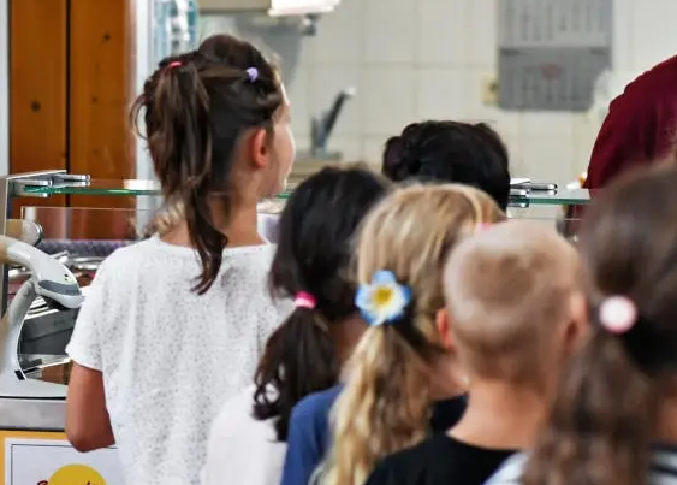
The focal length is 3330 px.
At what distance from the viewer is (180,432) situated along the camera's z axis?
414cm

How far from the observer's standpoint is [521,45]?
375 inches

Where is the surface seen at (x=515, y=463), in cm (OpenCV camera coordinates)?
(14, 18, 267)

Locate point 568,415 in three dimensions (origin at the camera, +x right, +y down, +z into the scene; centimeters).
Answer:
(17, 13, 250)

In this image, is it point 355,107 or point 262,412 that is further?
point 355,107

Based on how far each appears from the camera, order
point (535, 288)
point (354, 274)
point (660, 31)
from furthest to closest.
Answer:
point (660, 31), point (354, 274), point (535, 288)

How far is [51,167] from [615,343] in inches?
245

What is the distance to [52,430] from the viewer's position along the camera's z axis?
5414mm

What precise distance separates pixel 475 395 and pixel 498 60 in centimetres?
664

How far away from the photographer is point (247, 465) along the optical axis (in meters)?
3.69

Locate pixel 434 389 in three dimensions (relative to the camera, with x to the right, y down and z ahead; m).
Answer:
(0.10, 0.15, 3.33)

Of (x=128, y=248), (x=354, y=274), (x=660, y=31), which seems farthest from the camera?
(x=660, y=31)

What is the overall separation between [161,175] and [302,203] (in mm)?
560

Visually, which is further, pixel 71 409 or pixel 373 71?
pixel 373 71

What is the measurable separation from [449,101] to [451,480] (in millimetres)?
6738

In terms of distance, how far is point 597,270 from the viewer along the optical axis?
2474mm

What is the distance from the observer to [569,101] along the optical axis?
950 centimetres

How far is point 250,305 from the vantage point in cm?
415

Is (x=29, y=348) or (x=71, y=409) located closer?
(x=71, y=409)

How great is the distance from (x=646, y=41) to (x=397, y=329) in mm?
6234

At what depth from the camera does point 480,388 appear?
9.61 ft

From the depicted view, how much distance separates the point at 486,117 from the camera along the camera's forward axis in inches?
375

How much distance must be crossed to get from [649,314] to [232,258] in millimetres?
1784
